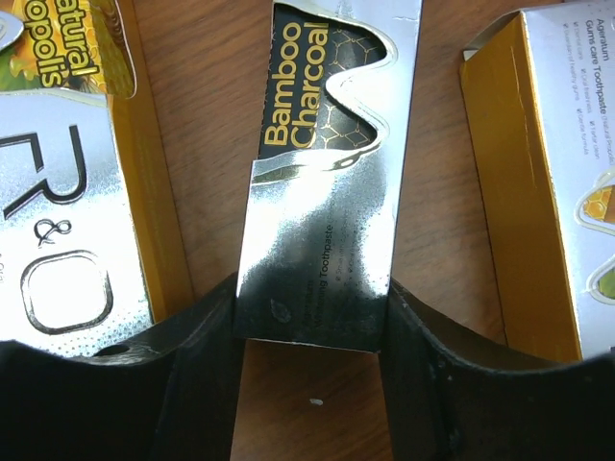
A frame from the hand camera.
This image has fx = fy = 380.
From where the camera stands, is the surface at (22, 199) or the surface at (322, 427) closer? the surface at (22, 199)
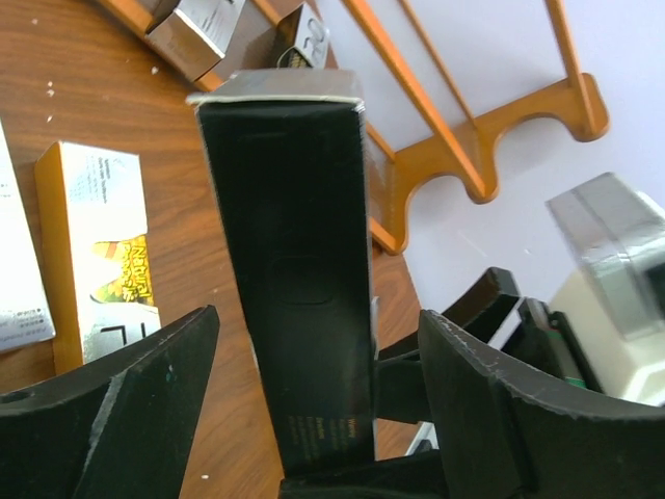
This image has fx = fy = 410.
From where the camera stands, is the surface at (502, 109) or the surface at (551, 412) closer? the surface at (551, 412)
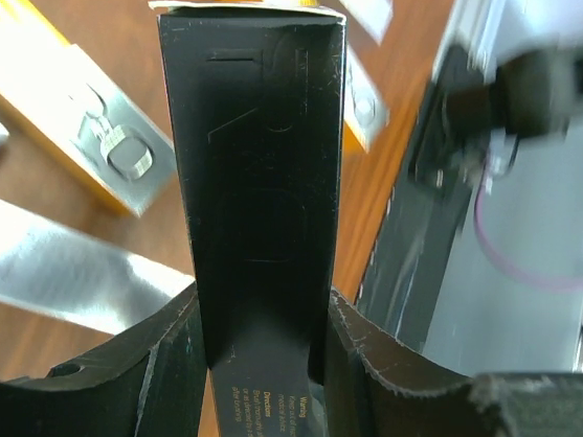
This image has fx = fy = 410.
From where the camera stands, is the surface at (463, 196) or the surface at (52, 354) closer? the surface at (52, 354)
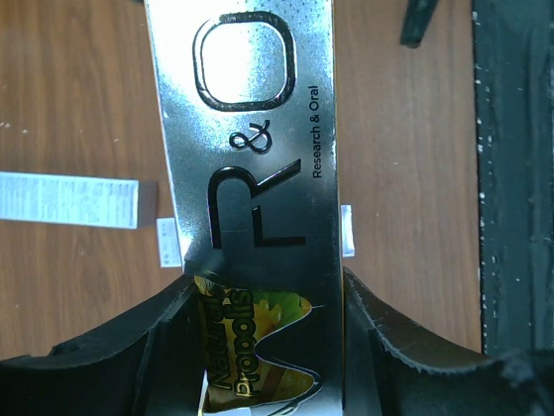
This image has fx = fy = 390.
From where the camera stands, is the surface at (279, 225) or the surface at (112, 365) closer? the surface at (112, 365)
